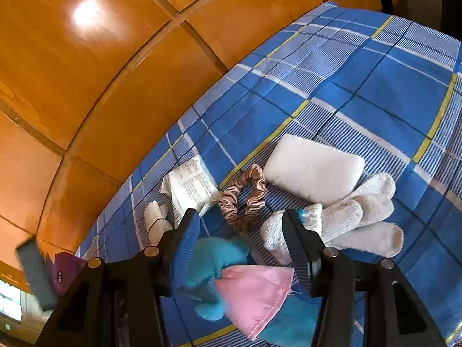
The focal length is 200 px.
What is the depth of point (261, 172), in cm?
20.1
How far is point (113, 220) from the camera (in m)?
0.361
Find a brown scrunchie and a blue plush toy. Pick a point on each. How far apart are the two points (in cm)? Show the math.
Brown scrunchie: at (253, 176), depth ≈ 20.3 cm
Blue plush toy: at (291, 328), depth ≈ 9.5 cm
Offset across the image ≈ 9.7 cm
Depth offset = 20.3 − 9.5 = 10.8 cm
Straight-line distance = √(offset across the image² + depth offset²) = √(9.7² + 10.8²) = 14.5 cm
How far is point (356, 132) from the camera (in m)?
0.182
